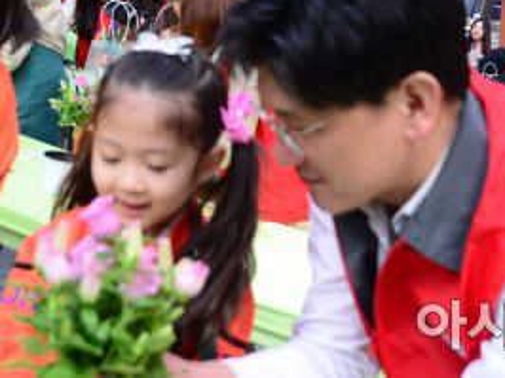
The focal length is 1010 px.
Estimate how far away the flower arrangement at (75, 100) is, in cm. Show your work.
Edge pixels: (72, 70), (72, 129)
Real size: about 19.5 cm
Apparent size = 129 - 70 = 59 px
Depth = focal length * real size / apparent size = 1010 * 19.5 / 59 = 333.8 cm
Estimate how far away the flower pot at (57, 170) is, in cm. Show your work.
Edge pixels: (53, 150), (53, 195)
Real size: about 14.9 cm
Apparent size = 195 - 150 = 45 px
Depth = focal length * real size / apparent size = 1010 * 14.9 / 45 = 334.4 cm
